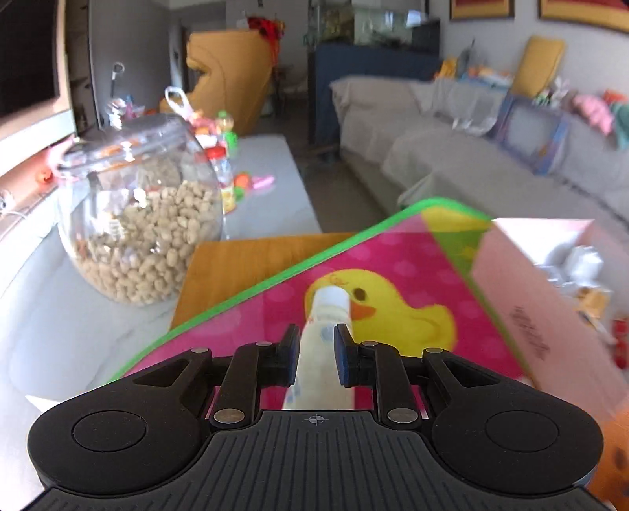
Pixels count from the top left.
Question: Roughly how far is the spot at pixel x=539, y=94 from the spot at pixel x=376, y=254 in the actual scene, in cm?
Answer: 137.0

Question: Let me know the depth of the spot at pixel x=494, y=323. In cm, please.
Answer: 22.2

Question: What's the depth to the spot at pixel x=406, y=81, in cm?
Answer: 167.1

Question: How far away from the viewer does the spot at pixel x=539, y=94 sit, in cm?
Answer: 88.8

